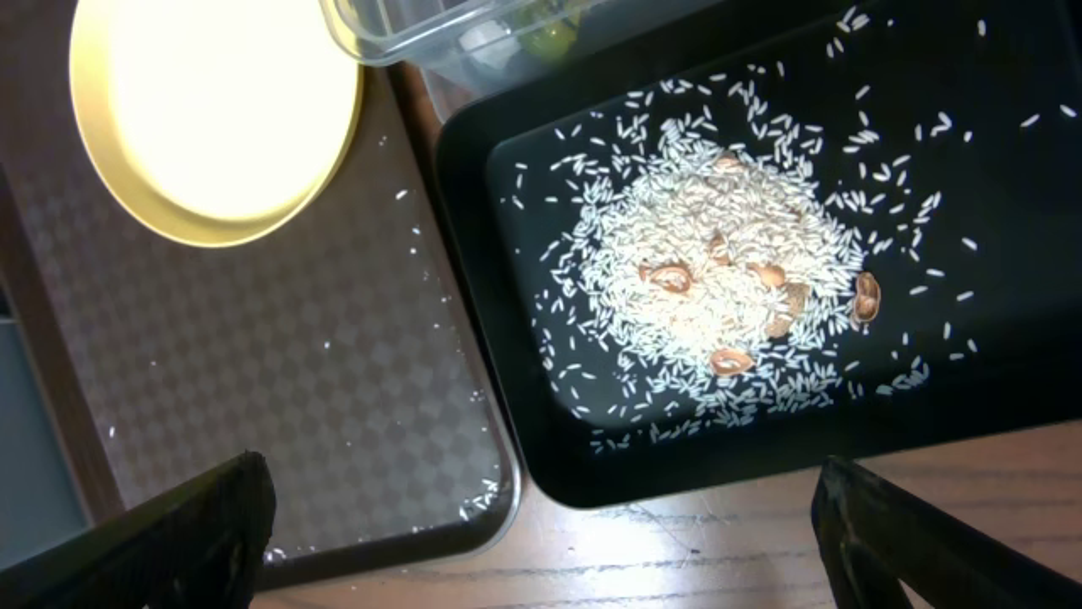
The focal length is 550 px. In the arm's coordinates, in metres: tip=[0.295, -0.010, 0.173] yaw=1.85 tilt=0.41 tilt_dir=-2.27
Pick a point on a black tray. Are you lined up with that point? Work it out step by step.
Black tray: pixel (998, 76)
Where the gripper would land: (625, 343)
Error right in the image ≈ 0.147 m
Error up in the image ≈ 0.116 m
Image right, in the arm's axes = (cos(yaw), sin(yaw)) = (cos(1.85), sin(1.85)) = (-0.276, 0.961)
Image up, in the arm's axes = (-sin(yaw), cos(yaw)) = (-0.961, -0.276)
Move = error right × image right + error up × image up = 0.147 × (-0.276, 0.961) + 0.116 × (-0.961, -0.276) = (-0.152, 0.109) m
Target = tip + move = (0.295, -0.010) + (-0.152, 0.109) = (0.143, 0.099) m
Distance to move = √((-0.152)² + 0.109²) = 0.187 m
Lined up (within 0.02 m)? 0.187 ≥ 0.02, so no
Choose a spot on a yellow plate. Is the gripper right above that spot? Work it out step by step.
Yellow plate: pixel (215, 82)
Where the gripper would land: (625, 343)
Error right in the image ≈ -0.233 m
Error up in the image ≈ 0.139 m
Image right, in the arm's axes = (cos(yaw), sin(yaw)) = (cos(1.85), sin(1.85)) = (-0.276, 0.961)
Image up, in the arm's axes = (-sin(yaw), cos(yaw)) = (-0.961, -0.276)
Move = error right × image right + error up × image up = -0.233 × (-0.276, 0.961) + 0.139 × (-0.961, -0.276) = (-0.069, -0.262) m
Target = tip + move = (0.295, -0.010) + (-0.069, -0.262) = (0.226, -0.272) m
Distance to move = √((-0.069)² + (-0.262)²) = 0.271 m
Lined up (within 0.02 m)? 0.271 ≥ 0.02, so no
